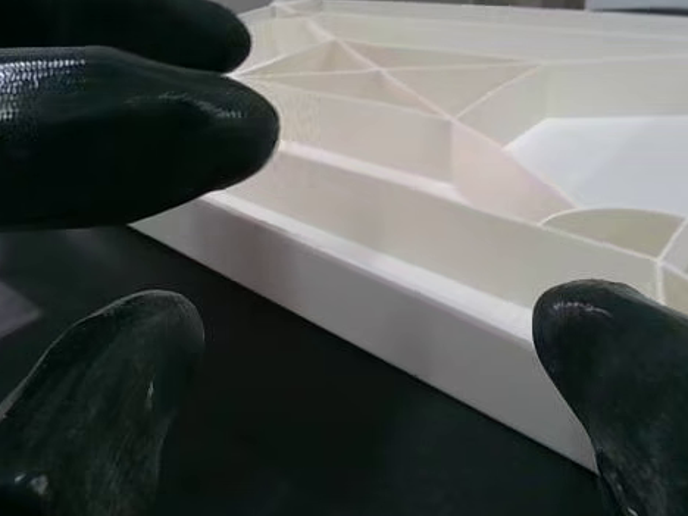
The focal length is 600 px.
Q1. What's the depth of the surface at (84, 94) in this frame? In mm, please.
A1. 75 mm

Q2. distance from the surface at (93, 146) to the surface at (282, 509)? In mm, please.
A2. 119 mm

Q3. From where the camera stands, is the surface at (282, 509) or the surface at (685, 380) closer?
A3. the surface at (685, 380)

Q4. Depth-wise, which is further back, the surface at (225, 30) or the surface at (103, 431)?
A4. the surface at (225, 30)

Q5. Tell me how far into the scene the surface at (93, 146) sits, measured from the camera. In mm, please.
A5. 76 mm

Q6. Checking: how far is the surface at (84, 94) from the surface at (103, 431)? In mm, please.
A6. 42 mm

